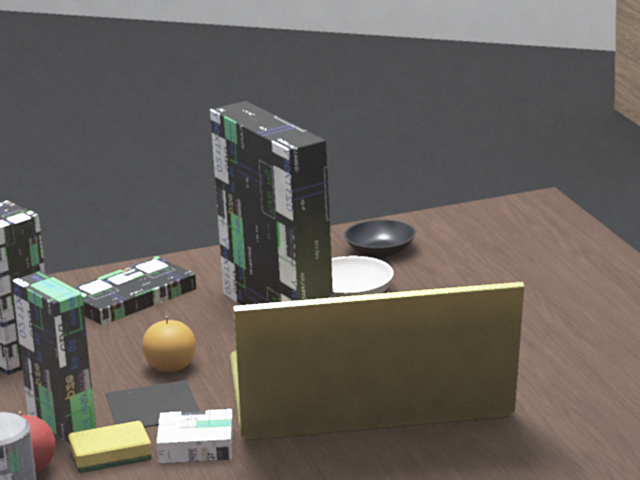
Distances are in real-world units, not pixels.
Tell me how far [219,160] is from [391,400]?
48.2 centimetres

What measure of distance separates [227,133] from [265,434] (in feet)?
1.491

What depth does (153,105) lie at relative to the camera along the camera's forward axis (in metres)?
5.693

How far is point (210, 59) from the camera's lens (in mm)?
6074

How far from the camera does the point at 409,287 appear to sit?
8.822ft

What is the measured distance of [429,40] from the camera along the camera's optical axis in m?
6.149

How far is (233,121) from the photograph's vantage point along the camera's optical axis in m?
2.548

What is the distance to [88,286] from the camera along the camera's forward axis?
8.802 feet

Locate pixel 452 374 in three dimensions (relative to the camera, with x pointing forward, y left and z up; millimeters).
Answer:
(2276, -153, -155)

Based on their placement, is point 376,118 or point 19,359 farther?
point 376,118

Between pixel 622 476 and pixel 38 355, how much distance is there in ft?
2.272

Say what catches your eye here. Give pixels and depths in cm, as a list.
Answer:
- bowl (360,276): 270.6 cm
- box (134,289): 266.6 cm

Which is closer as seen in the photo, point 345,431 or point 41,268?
point 345,431

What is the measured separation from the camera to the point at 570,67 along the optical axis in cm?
583.6

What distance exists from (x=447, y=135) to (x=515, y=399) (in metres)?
3.067

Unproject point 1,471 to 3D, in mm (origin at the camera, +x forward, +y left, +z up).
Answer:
(2116, 342, -249)

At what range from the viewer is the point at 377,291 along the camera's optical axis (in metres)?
2.622

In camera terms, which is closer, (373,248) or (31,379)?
(31,379)
